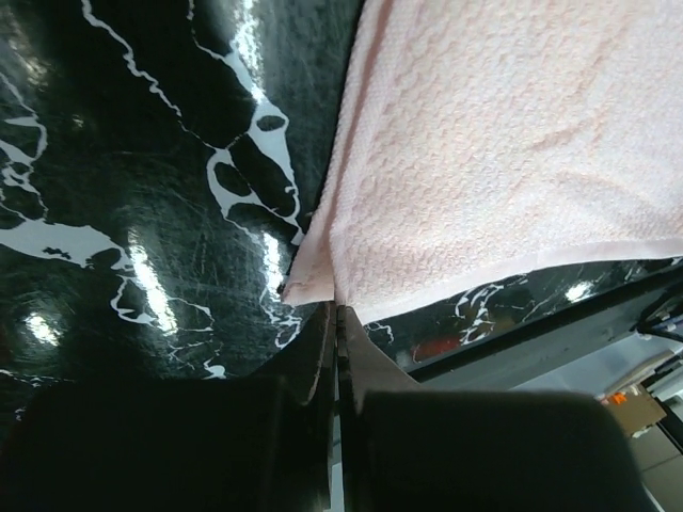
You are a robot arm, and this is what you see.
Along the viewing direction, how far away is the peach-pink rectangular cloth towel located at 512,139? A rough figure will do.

The peach-pink rectangular cloth towel located at 512,139 has a depth from the camera of 15cm.

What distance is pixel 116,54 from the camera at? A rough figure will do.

Pixel 116,54 lies at roughly 8cm from the camera.

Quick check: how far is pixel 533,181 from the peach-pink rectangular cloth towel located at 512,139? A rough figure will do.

The peach-pink rectangular cloth towel located at 512,139 lies at a distance from pixel 533,181 of about 3cm.

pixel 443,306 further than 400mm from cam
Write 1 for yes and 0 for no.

0

